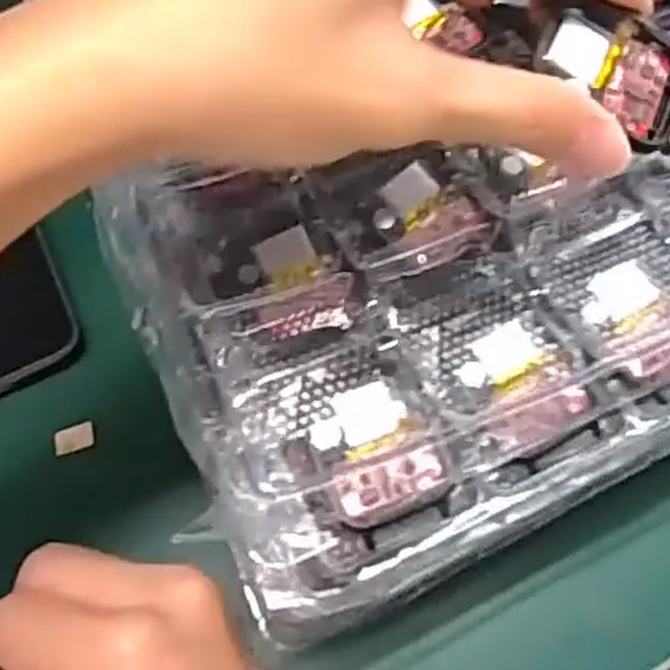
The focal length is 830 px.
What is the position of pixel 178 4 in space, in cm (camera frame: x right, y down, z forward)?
(-3.3, -7.0, 16.4)

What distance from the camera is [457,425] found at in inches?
10.08

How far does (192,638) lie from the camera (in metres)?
0.261

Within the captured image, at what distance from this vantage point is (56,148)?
6.60 inches

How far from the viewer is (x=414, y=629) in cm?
33.4

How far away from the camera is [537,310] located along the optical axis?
0.884 ft

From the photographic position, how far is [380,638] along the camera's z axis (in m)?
0.332

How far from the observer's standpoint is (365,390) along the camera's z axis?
25.8 cm

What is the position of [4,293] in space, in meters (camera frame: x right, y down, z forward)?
(-0.145, -0.021, 0.364)

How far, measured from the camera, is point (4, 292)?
1.194ft

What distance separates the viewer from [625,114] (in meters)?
0.223

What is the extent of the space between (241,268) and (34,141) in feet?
0.352

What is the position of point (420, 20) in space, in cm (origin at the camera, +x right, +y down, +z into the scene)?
(3.3, -12.1, 30.2)

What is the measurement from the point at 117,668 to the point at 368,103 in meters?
0.165

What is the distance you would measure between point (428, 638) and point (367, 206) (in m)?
0.160
